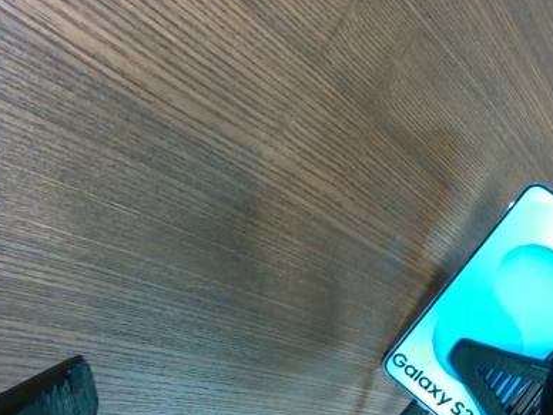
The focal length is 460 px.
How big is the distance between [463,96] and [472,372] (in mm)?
156

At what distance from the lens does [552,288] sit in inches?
9.29

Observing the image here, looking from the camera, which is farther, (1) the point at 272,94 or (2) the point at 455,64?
(2) the point at 455,64

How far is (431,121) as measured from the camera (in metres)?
0.241

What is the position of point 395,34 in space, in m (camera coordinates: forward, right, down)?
(0.212, 0.056, -0.080)

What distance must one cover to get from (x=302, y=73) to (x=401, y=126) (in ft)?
0.216

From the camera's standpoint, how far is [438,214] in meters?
0.269

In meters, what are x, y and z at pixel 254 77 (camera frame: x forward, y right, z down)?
(0.182, -0.008, -0.050)

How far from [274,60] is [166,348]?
0.415 feet

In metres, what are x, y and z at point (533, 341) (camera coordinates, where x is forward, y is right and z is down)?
(0.243, 0.145, 0.075)

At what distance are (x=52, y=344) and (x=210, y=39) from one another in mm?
123

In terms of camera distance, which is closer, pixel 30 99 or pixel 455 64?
pixel 30 99

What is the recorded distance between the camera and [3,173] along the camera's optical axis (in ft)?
0.491

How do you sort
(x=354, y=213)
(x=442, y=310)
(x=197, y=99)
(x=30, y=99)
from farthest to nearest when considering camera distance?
(x=442, y=310) > (x=354, y=213) > (x=197, y=99) > (x=30, y=99)

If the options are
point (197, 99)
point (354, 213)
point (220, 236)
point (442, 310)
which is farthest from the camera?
point (442, 310)

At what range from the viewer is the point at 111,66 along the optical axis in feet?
0.512

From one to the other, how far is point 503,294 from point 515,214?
0.046 metres

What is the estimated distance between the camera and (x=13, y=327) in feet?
0.541

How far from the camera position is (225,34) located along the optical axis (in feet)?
0.564

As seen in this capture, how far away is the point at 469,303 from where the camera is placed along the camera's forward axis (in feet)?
0.835

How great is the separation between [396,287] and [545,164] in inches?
6.09

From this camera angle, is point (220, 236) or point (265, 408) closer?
point (220, 236)

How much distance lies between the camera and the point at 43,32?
0.144 meters
